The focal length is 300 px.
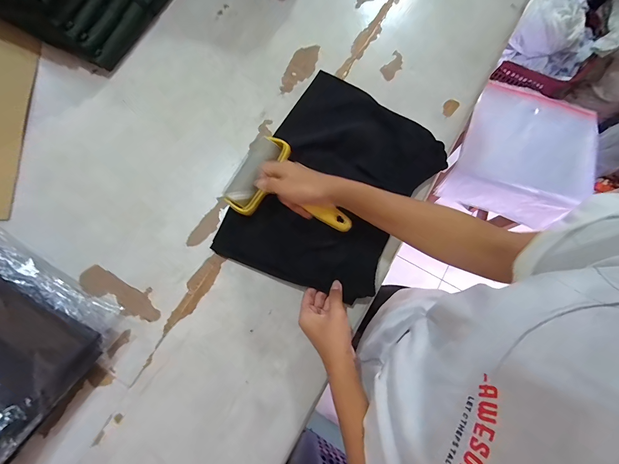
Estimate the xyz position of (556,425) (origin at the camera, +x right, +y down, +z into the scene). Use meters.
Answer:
(0.126, 0.099, 0.155)

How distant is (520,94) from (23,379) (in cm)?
109.0

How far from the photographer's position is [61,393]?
1.208 feet

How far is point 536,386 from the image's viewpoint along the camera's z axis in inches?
6.66

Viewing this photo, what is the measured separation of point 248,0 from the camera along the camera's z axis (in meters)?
0.563

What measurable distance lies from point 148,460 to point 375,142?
53.3 cm

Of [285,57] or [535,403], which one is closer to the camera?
[535,403]

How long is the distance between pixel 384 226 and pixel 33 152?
1.824ft

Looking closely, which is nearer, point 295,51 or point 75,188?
point 75,188

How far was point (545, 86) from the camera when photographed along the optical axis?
1195 mm

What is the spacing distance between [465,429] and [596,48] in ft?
5.108

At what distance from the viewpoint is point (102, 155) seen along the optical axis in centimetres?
48.1

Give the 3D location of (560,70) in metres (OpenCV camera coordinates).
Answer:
(0.950, -0.610, 1.151)

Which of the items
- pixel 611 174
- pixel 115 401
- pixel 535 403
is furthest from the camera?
pixel 611 174

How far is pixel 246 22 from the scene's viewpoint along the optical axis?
55.3 centimetres

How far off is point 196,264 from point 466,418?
0.370 meters

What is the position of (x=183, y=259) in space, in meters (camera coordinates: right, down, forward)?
(-0.183, 0.041, 0.442)

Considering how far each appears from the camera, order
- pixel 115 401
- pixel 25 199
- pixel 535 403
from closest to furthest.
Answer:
pixel 535 403
pixel 115 401
pixel 25 199

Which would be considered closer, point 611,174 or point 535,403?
point 535,403

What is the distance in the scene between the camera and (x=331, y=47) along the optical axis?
0.543 meters

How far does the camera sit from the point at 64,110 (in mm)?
498

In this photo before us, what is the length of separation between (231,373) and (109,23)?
577mm

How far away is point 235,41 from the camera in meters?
0.542
